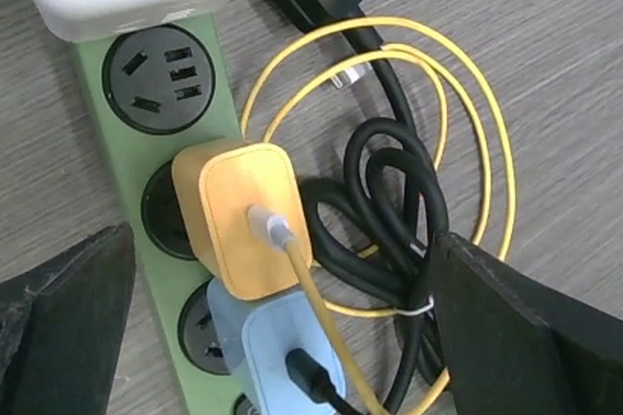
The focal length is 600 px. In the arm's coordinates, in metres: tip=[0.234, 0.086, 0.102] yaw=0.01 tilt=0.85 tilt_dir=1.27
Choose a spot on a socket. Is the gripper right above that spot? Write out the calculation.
Socket: pixel (160, 72)
Going straight down, the gripper lands at: (281, 248)
Offset right in the picture ≈ -0.023 m
Offset up in the picture ≈ 0.048 m
Picture right, in the arm's axes = (cos(yaw), sin(yaw)) = (cos(0.01), sin(0.01)) = (1.000, 0.010)
Picture up, in the arm's axes = (-sin(yaw), cos(yaw)) = (-0.010, 1.000)
Move = offset right · picture right + offset up · picture up = -0.023 · (1.000, 0.010) + 0.048 · (-0.010, 1.000) = (-0.023, 0.048) m
Target = tip + move = (0.234, 0.086) + (-0.023, 0.048) = (0.211, 0.134) m
Distance to move = √((-0.023)² + 0.048²) = 0.053 m
Lined up (within 0.02 m)? 0.053 ≥ 0.02, so no
